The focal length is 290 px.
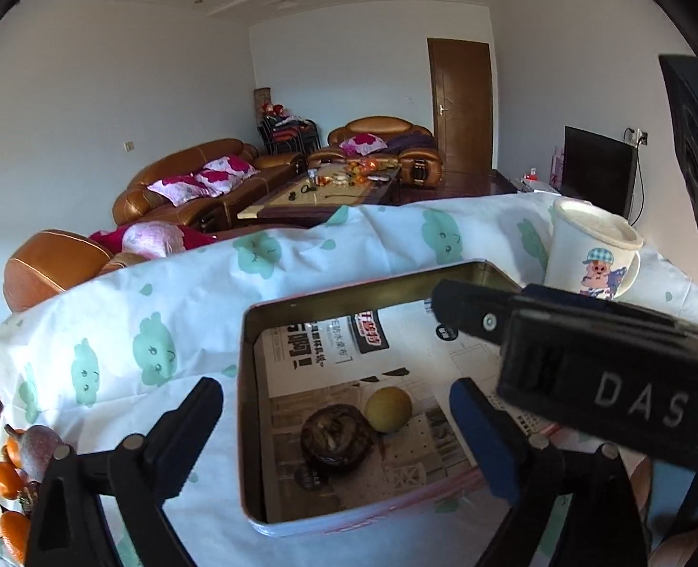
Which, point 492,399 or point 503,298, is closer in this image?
point 503,298

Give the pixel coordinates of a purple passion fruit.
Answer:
(41, 450)

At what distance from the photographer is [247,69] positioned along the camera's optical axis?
3.359 meters

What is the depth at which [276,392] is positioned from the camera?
18.7 centimetres

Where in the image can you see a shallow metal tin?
[248,403]

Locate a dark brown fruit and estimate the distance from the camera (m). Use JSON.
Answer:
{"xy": [336, 438], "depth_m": 0.134}

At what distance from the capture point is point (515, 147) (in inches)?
116.84

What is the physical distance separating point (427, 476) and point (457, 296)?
0.339 ft

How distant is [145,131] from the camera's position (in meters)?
2.027

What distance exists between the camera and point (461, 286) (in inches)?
4.13

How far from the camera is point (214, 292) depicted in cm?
22.3

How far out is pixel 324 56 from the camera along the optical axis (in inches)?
129.90

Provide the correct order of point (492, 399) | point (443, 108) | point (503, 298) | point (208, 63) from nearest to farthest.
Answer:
point (503, 298) → point (492, 399) → point (208, 63) → point (443, 108)

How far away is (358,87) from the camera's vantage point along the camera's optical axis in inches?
138.21

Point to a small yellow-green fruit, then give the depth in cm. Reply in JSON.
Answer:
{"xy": [388, 410], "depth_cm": 14.8}

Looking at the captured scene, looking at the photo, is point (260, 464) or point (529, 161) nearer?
point (260, 464)

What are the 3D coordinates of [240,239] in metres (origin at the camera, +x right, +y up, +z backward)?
(-0.099, 0.041, -0.254)

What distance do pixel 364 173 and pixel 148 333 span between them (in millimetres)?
1953

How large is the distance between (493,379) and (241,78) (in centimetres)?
469.3

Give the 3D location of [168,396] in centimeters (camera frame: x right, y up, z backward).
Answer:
(-13.9, -8.6, -18.0)

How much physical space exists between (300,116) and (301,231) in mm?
4401
